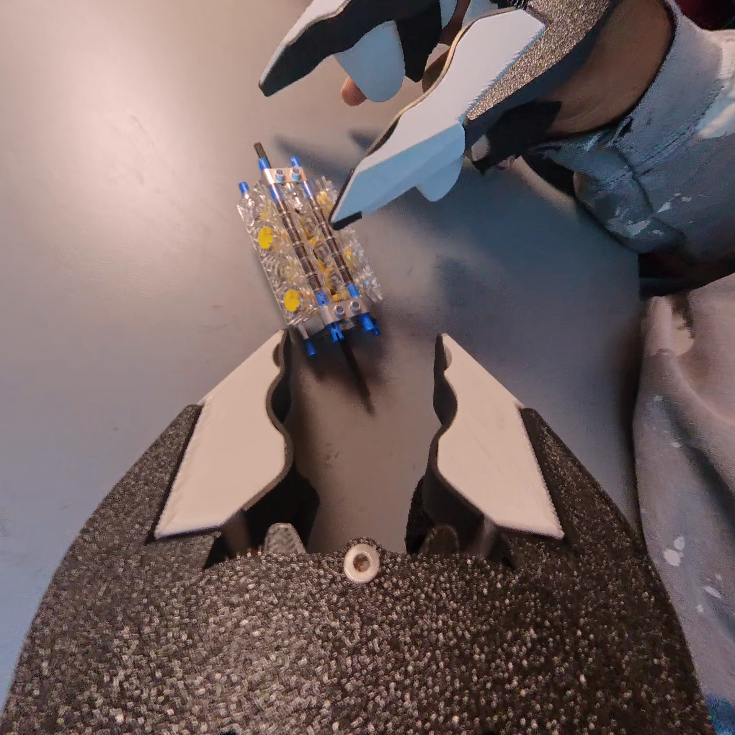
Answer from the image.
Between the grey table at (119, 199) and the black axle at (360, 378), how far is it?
Close to 5.6 inches.
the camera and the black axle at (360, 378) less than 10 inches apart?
Yes
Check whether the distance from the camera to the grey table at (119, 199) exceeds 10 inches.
No
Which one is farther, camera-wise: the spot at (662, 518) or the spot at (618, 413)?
The farther one is the spot at (618, 413).
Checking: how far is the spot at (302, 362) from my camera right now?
Approximately 6.0 inches.
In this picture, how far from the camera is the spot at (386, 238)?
7.5 inches.
